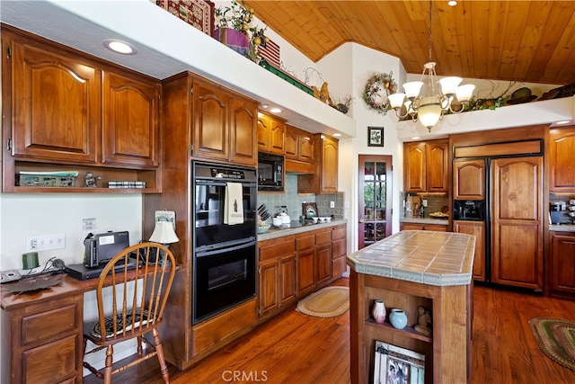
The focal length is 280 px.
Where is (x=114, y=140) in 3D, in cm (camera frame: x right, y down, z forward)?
(-126, -37, 205)

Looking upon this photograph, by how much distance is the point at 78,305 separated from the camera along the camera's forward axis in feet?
5.36

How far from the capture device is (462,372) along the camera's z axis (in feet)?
4.78

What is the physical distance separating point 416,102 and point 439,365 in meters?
2.26

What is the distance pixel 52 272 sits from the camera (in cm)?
186

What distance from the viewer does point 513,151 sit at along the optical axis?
3.90m

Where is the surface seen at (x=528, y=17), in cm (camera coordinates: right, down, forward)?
(240, -173, 281)

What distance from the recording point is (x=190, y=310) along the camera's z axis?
2.21 metres

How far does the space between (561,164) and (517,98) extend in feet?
3.46

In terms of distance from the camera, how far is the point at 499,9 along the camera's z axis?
276 centimetres

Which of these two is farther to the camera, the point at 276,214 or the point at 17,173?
the point at 276,214

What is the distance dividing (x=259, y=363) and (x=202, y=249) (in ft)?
3.39

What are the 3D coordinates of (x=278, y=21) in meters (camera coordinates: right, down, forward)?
(-0.13, -2.27, 3.75)

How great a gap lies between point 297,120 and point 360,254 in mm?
2158

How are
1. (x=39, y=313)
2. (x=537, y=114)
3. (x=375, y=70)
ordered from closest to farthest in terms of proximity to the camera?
(x=39, y=313), (x=537, y=114), (x=375, y=70)

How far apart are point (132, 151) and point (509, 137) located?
4654 millimetres

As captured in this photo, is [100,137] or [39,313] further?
[100,137]

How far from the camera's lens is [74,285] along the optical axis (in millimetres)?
1667

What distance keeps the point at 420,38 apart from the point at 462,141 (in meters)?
1.64

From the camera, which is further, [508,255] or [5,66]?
[508,255]

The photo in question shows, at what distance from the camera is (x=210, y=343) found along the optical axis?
92.2 inches

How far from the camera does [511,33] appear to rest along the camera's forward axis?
313cm

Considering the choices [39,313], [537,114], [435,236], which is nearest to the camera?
[39,313]
